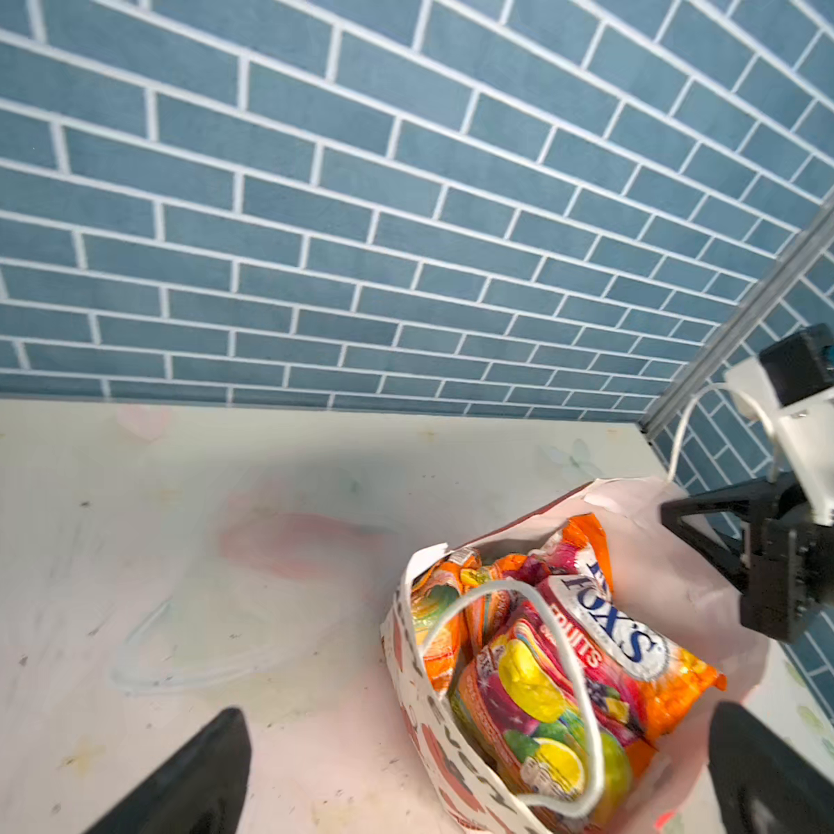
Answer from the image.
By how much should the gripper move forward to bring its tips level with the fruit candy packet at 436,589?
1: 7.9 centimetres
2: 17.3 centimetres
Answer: 2
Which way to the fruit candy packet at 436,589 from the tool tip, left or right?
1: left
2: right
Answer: 1
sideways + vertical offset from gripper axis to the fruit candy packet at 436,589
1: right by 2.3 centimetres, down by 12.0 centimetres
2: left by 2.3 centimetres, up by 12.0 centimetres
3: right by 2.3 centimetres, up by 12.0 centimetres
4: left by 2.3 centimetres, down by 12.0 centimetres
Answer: 4
